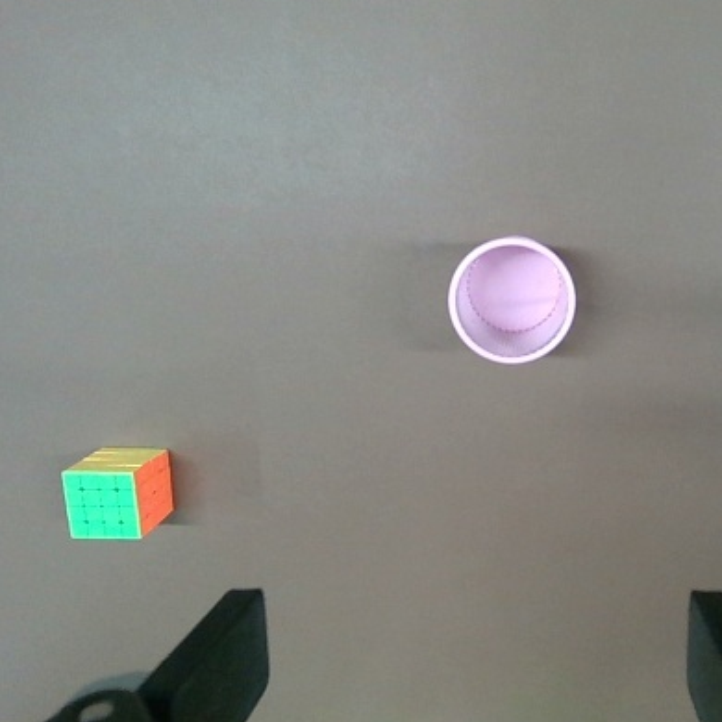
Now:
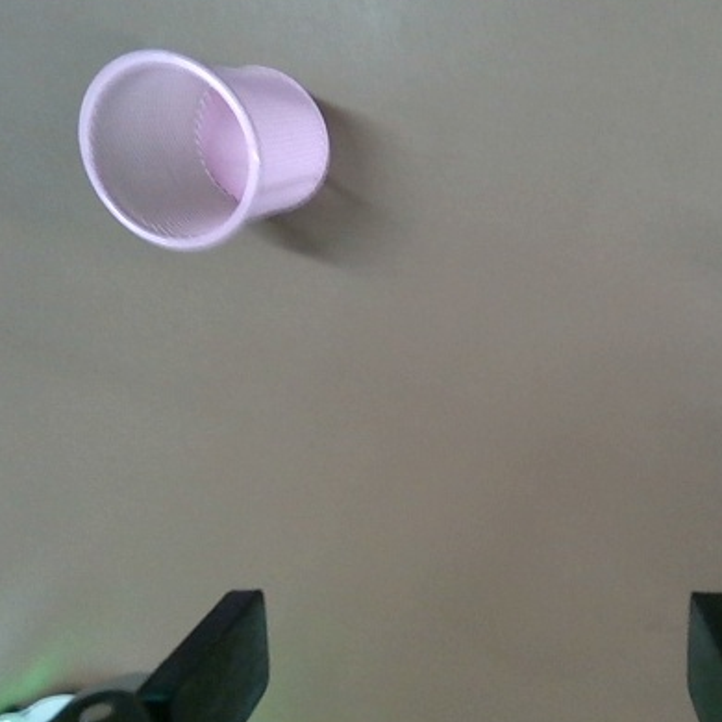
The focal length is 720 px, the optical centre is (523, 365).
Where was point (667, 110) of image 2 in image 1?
out of view
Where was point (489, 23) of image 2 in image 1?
[662, 169]
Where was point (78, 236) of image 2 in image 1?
[389, 389]
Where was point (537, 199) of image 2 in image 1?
[717, 271]
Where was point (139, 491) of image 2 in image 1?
[454, 577]
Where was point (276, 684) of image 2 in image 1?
[586, 710]
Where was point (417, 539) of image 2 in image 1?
[679, 546]
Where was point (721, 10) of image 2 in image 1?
out of view
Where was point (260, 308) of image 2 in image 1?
[533, 403]
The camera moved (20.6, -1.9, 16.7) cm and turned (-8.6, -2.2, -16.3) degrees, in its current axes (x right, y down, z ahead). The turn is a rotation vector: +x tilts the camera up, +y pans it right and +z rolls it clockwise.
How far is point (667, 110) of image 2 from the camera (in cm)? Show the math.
Same point in image 1: out of view, so can't triangulate
Estimated depth ≈ 39.2 cm
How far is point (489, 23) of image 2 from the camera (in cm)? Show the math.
Same point in image 1: (662, 169)
Lens distortion: small
Without the rotation = (662, 169) rotated by (8.6, 2.2, 16.3) degrees = (767, 101)
Shift in x = 767 − 489 = 278 px
Pixels from centre = 767 − 523 = 244 px
Depth = (focal length × move right − pixels from centre × move ahead) / shift = (720 × 20.6 − 244 × 16.7) / 278 = (14832 − 4074.8) / 278 = 10757.2 / 278 = 38.7 cm
